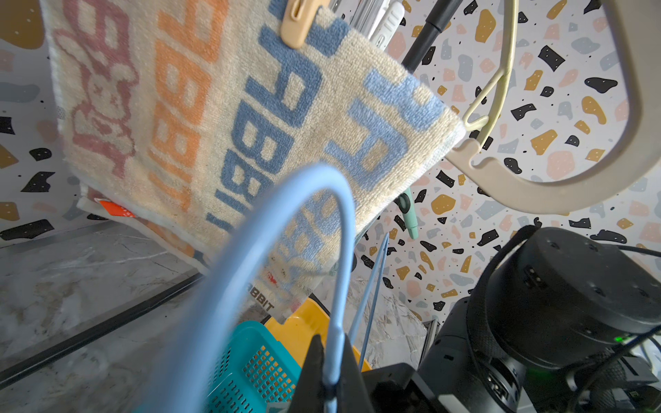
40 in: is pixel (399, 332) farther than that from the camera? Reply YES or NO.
NO
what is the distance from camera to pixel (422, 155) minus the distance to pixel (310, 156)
-1.0 in
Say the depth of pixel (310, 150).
6.7 in
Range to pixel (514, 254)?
5.9 in
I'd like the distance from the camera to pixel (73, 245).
16.6 in
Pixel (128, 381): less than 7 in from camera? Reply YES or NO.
NO
